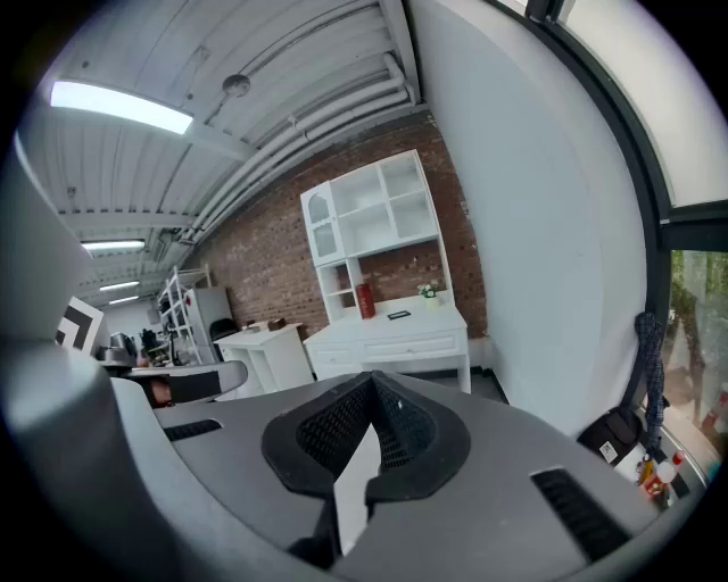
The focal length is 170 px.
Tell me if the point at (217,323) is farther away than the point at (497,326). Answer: yep
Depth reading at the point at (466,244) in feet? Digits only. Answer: 4.2
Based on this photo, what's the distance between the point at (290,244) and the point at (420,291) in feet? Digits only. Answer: 4.9
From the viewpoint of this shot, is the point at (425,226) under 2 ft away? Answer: nope
